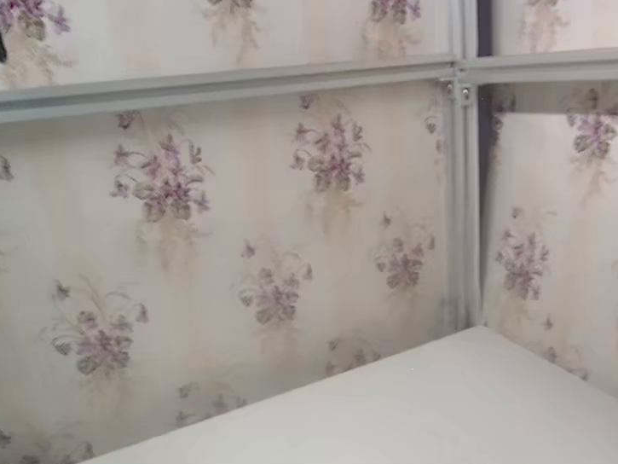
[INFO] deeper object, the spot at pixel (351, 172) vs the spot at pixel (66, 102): spot at pixel (351, 172)
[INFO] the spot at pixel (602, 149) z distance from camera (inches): 28.6
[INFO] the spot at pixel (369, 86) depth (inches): 33.5
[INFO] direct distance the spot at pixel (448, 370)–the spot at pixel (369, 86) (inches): 15.7
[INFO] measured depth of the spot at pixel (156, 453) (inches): 27.8
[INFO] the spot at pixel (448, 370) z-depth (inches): 31.3
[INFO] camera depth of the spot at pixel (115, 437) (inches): 30.9
